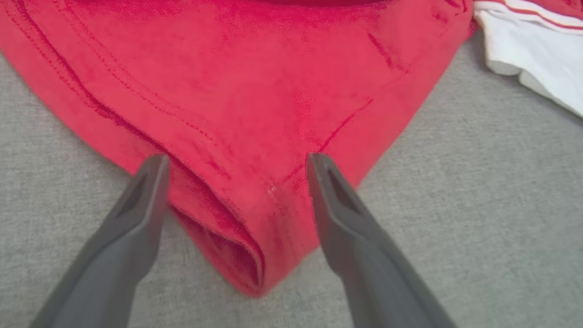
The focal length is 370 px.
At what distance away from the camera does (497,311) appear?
160 millimetres

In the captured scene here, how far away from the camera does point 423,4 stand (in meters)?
0.201

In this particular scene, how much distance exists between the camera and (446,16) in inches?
8.02

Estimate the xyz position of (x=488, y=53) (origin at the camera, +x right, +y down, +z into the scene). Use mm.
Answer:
(113, -64, 223)

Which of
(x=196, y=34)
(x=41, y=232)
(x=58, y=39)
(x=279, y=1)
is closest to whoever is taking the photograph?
(x=41, y=232)

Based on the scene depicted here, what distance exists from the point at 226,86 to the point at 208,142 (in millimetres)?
32

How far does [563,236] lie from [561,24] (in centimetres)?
19.4

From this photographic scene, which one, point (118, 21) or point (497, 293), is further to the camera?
point (497, 293)

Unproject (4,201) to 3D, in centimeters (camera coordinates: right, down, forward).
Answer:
(-8.7, 1.2, 10.6)

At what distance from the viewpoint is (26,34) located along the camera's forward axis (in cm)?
12.7

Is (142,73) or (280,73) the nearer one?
(142,73)

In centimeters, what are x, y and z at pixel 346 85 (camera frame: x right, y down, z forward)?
(2.4, -3.5, 16.7)

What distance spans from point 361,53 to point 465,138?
0.067m

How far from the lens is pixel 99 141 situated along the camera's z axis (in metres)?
0.121

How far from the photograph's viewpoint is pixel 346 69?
0.563 feet

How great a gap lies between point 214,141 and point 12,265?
6.9 cm

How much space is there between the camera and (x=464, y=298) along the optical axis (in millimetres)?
156

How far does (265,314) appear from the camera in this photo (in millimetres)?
124

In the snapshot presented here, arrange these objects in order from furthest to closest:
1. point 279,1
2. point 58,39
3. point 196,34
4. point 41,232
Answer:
point 279,1 > point 196,34 > point 58,39 > point 41,232

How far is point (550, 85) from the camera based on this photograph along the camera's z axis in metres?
0.232

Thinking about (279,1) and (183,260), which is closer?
(183,260)

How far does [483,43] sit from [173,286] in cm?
23.3

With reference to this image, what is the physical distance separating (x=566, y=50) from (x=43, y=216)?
0.342 meters
